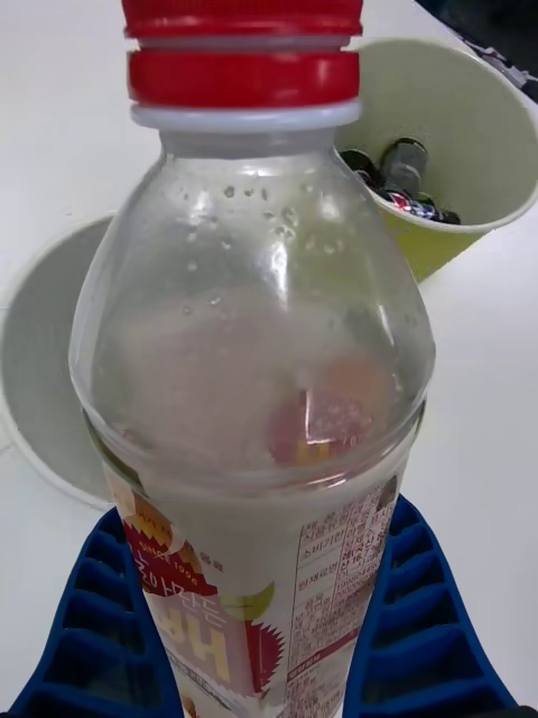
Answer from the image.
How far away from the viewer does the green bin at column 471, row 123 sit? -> 42.2cm
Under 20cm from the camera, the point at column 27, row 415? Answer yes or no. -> no
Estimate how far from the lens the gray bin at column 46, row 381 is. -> 31.6cm
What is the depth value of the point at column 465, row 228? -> 33.1cm
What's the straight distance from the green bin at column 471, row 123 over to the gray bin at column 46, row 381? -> 44.5cm
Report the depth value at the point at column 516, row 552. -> 49.3cm
